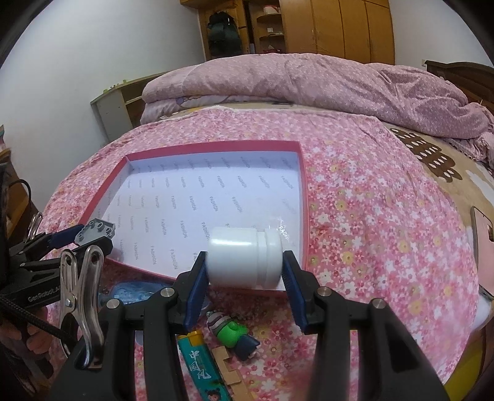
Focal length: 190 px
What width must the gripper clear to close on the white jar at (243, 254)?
1.7 inches

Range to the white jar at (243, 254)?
4.1 inches

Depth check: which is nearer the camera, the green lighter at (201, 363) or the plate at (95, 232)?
the green lighter

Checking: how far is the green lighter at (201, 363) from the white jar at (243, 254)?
3.8 inches

